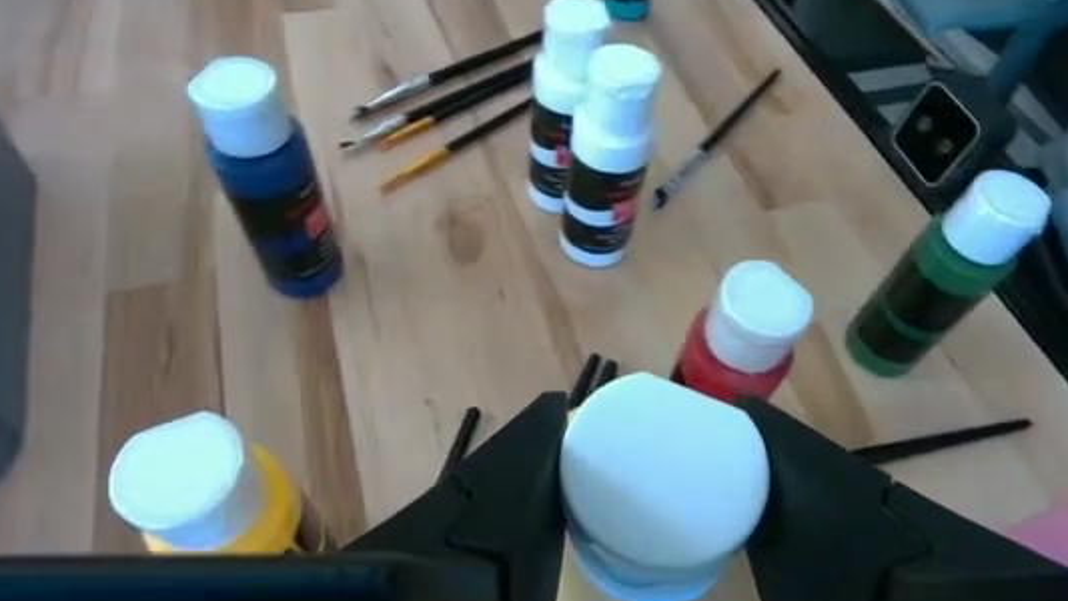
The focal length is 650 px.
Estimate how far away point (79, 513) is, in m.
0.224
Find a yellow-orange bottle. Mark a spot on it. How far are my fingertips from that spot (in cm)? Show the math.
Where the fingertips would meet: at (653, 437), depth ≈ 11.0 cm
Yellow-orange bottle: at (203, 489), depth ≈ 13.8 cm
Forward = object depth - fingertip depth = 13.8 - 11.0 = 2.8 cm
Right of the fingertips ≈ -9.4 cm
Down from the fingertips ≈ 1.6 cm
Distance = √(forward² + right² + down²) = √(2.8² + (-9.4)² + 1.6²) = 9.9 cm
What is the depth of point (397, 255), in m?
0.303
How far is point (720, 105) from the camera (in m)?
0.395
